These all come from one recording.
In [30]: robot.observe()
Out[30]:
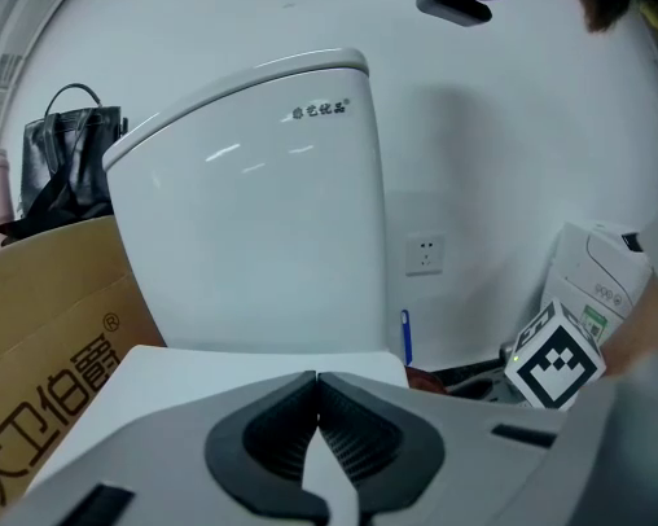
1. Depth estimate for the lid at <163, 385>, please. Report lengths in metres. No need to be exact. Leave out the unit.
0.14
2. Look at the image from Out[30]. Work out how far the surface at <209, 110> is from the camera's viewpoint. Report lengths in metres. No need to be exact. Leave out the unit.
0.14
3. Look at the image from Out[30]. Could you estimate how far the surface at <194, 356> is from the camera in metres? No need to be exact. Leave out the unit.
0.18
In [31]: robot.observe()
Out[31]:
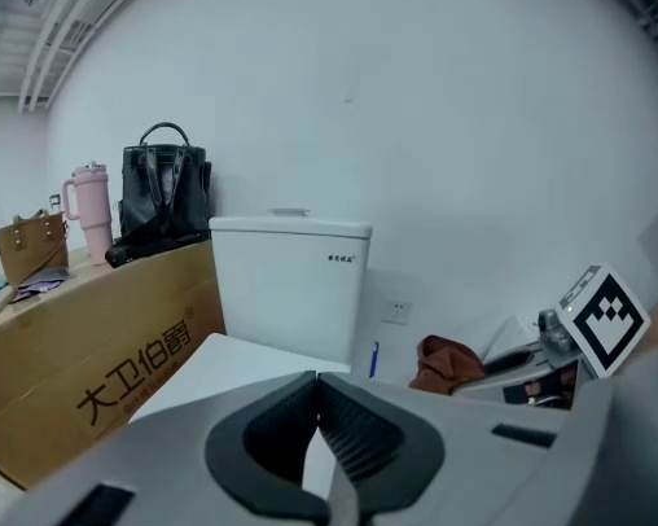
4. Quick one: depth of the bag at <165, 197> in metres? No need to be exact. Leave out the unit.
0.40
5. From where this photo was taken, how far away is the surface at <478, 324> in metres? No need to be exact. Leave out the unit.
0.57
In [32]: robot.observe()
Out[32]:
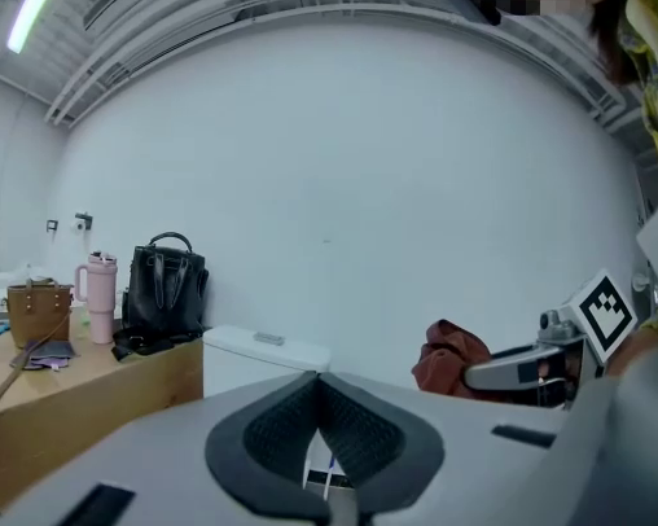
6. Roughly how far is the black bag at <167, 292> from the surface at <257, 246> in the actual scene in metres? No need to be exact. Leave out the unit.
0.34
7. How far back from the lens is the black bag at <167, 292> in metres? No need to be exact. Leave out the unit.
0.48
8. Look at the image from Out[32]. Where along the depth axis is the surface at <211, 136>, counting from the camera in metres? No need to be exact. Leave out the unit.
0.77
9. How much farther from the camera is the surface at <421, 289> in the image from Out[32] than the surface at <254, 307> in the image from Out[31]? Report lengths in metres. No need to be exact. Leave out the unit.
0.20
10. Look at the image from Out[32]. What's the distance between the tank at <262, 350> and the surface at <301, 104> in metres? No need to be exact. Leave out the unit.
0.98
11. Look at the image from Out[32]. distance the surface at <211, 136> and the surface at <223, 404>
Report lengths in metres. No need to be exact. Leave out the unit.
1.10
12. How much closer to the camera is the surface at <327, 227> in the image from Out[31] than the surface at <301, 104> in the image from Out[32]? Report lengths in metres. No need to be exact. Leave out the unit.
0.40
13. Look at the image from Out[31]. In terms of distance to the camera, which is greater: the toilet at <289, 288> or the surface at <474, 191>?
surface at <474, 191>
